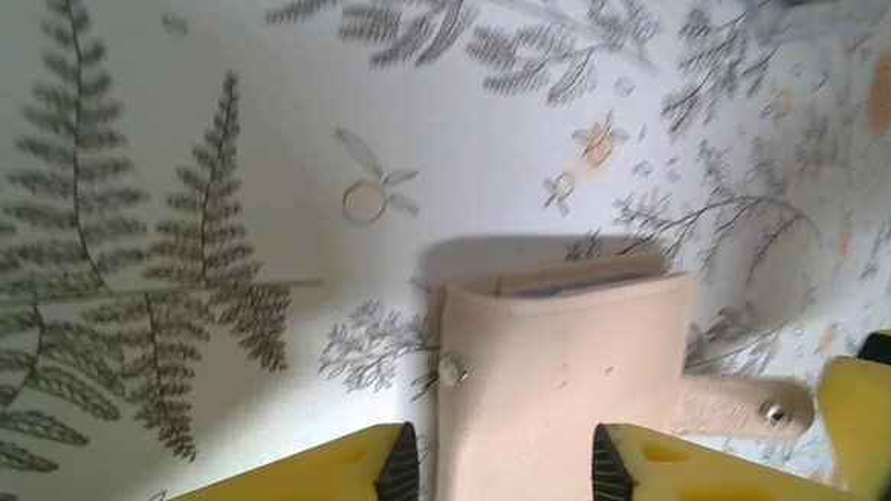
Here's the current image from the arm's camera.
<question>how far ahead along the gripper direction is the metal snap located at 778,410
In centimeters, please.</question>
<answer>6.5</answer>
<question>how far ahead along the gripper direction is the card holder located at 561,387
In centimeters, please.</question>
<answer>3.6</answer>
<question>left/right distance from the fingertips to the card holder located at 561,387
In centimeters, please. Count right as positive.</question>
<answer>+1.3</answer>
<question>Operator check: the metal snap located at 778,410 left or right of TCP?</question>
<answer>right</answer>
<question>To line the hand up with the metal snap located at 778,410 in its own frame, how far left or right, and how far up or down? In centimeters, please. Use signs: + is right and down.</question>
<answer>[+8.2, +5.1]</answer>
